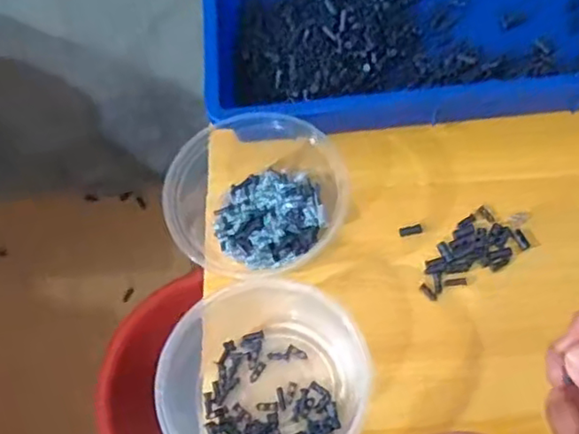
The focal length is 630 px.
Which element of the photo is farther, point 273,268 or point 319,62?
point 319,62

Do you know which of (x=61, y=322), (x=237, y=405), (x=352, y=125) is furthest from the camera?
(x=61, y=322)

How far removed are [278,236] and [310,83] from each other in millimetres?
140

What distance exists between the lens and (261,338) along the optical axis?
48.6cm

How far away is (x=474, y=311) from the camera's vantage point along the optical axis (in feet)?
1.566

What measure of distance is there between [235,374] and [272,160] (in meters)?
0.192

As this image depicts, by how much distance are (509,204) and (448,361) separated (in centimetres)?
14.4

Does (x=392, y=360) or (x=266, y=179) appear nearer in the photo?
(x=392, y=360)

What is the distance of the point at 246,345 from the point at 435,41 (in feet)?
1.052

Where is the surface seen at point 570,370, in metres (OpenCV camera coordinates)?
(0.134, 0.073, 0.278)

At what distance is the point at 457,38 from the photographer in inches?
22.64

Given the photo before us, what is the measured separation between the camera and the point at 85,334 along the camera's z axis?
3.472ft

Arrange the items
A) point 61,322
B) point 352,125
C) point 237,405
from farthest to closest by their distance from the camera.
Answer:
point 61,322, point 352,125, point 237,405

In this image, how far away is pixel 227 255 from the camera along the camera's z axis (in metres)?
0.516

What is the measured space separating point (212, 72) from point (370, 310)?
0.748ft

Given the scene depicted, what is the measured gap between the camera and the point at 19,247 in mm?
1142

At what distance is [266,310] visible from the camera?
0.490 metres

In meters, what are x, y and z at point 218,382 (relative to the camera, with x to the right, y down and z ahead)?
(-0.053, 0.128, 0.479)

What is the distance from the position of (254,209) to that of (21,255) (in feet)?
2.447

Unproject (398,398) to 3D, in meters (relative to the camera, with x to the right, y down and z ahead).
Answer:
(0.083, 0.138, 0.455)

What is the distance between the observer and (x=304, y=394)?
462 mm

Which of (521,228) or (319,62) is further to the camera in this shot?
(319,62)

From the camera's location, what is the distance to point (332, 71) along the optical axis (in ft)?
1.844
